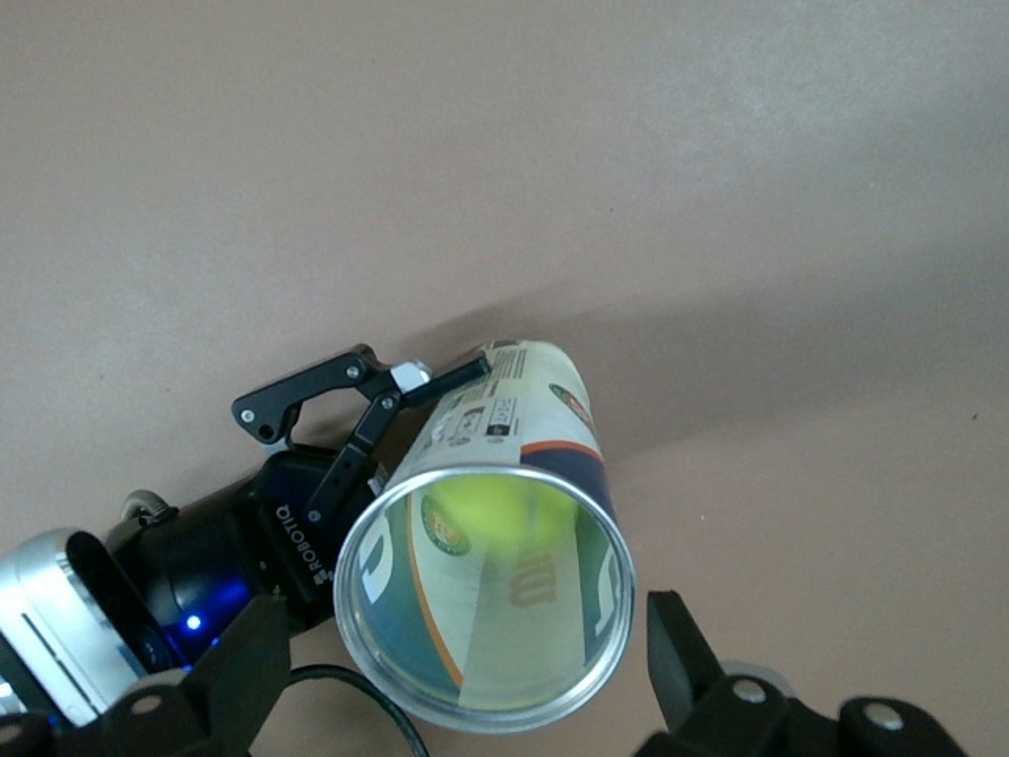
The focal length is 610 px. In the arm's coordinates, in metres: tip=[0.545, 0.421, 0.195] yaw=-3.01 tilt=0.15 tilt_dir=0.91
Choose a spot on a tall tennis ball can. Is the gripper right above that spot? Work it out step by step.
Tall tennis ball can: pixel (484, 582)
Where the gripper would land: (499, 492)
Gap right in the picture ≈ -0.002 m
Gap up in the picture ≈ -0.026 m
Picture right, in the arm's axes = (cos(yaw), sin(yaw)) = (cos(-3.01), sin(-3.01)) = (-0.991, -0.131)
Picture up, in the arm's axes = (-sin(yaw), cos(yaw)) = (0.131, -0.991)
Move = gap right * picture right + gap up * picture up = -0.002 * (-0.991, -0.131) + (-0.026) * (0.131, -0.991) = (-0.001, 0.026) m
New position = tip + move = (0.545, 0.421) + (-0.001, 0.026) = (0.544, 0.447) m
Length of the move = sqrt((-0.001)^2 + 0.026^2) = 0.026 m
Lined up (within 0.02 m)? 0.026 >= 0.02, so no
